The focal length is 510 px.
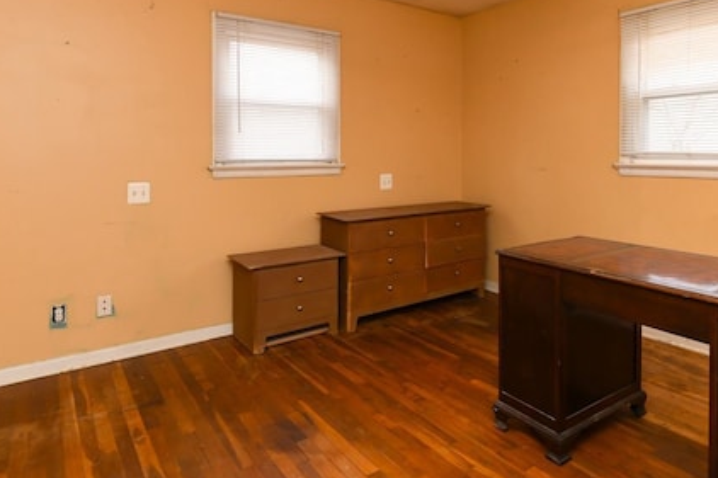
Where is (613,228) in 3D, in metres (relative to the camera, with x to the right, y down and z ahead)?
(1.82, -0.07, 3.44)

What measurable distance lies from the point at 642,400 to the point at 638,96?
78.2 inches

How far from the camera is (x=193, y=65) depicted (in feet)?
11.4

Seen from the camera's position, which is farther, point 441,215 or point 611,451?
point 441,215

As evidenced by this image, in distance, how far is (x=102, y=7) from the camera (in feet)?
10.4

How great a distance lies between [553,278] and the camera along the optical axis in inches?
79.6

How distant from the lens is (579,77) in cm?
355

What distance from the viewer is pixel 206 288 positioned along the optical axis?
3680 mm

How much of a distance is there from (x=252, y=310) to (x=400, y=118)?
81.2 inches

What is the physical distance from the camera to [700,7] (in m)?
2.77

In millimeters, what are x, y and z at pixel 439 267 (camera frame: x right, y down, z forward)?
(676, 230, 4134)

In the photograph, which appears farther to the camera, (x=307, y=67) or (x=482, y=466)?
(x=307, y=67)

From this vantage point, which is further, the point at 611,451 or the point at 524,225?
the point at 524,225

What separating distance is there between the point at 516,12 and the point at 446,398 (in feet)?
10.3

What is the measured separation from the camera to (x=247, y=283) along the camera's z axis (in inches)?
136

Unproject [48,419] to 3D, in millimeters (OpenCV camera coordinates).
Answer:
(-1445, 843, 2715)

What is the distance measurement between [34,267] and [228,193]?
1.16 meters

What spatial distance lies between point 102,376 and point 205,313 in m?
0.70

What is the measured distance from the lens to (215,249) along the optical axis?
3.69 meters

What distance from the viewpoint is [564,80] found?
12.0 feet

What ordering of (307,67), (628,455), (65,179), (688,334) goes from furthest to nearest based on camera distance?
1. (307,67)
2. (65,179)
3. (628,455)
4. (688,334)

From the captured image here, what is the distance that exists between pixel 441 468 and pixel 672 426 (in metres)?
1.12

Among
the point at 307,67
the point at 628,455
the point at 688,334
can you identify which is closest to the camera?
the point at 688,334
